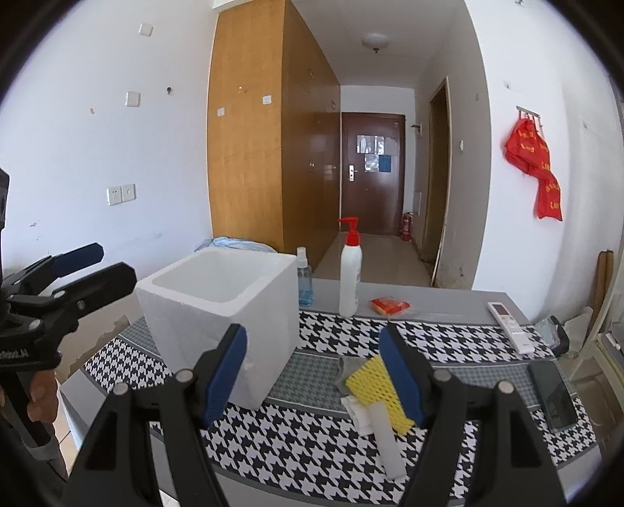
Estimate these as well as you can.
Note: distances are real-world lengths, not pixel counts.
What's the spatial distance between the spot at 167,132 and the spot at 381,119?
Best guess: 326 centimeters.
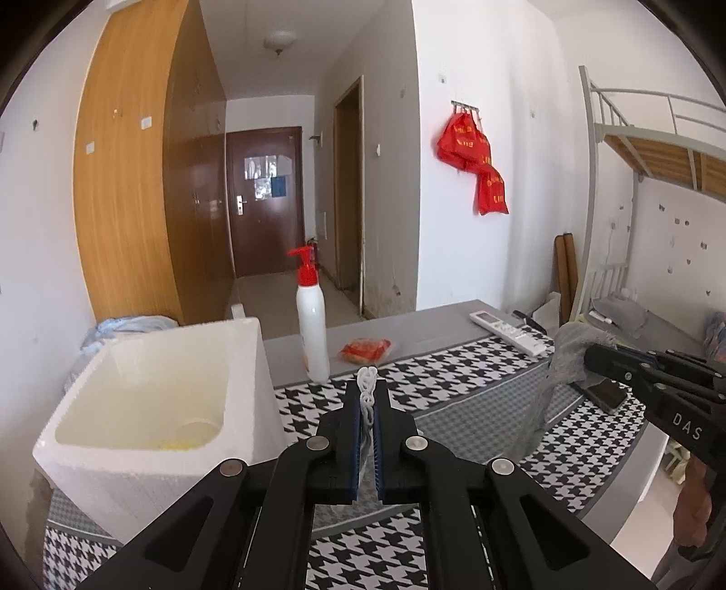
What's the spatial distance between the spot at 427,150 and the spot at 448,227?
Best guess: 44 centimeters.
